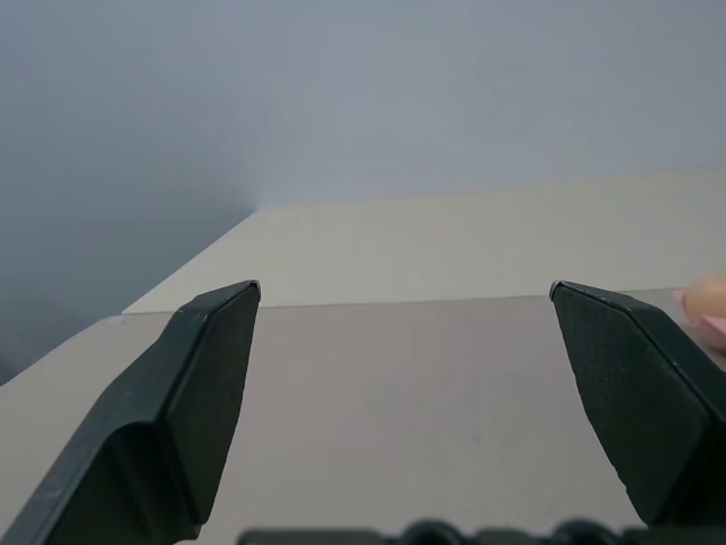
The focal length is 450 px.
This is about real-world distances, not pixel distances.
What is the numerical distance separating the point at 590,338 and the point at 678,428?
2.6 cm

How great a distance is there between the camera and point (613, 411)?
0.08 m

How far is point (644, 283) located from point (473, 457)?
0.25 m

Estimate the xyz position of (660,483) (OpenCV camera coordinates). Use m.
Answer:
(0.046, 0.032, 0.067)

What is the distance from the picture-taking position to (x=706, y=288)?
27.6 cm

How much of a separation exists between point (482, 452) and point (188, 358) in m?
0.20

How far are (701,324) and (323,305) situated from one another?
0.29m

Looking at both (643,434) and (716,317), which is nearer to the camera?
(643,434)

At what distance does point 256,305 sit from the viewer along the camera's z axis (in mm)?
103

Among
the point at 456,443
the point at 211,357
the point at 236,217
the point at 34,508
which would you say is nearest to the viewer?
the point at 34,508

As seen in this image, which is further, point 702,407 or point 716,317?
point 716,317

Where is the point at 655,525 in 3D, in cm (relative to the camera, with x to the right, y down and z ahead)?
(4.5, 3.9, 6.8)

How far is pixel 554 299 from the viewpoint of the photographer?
0.10m

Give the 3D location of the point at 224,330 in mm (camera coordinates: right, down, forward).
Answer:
(-25, 10, 81)

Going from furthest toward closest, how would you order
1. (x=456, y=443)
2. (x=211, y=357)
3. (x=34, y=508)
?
(x=456, y=443) → (x=211, y=357) → (x=34, y=508)

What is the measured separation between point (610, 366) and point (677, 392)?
0.055 feet

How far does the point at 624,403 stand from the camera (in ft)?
0.25

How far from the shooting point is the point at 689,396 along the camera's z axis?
0.06 meters

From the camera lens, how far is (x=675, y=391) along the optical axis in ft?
0.21

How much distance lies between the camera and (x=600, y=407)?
84mm

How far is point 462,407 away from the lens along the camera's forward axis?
267mm

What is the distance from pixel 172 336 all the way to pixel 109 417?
0.02m
